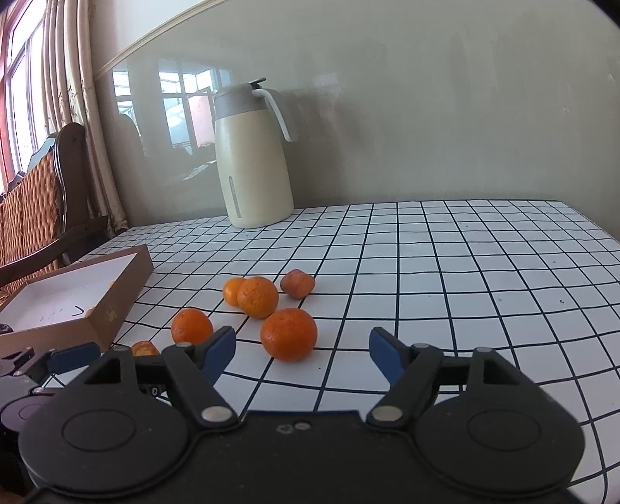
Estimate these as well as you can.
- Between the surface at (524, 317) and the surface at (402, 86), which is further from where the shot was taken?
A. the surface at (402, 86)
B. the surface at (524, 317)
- A.
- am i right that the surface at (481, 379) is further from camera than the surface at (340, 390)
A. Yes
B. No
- B.
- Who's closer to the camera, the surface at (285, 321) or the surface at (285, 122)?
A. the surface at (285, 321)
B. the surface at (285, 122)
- A.
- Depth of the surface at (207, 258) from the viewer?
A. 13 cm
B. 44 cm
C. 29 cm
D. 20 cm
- B.
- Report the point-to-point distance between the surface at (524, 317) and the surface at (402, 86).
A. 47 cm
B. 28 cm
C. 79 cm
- A.
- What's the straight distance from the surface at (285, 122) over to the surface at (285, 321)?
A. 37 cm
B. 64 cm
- A.
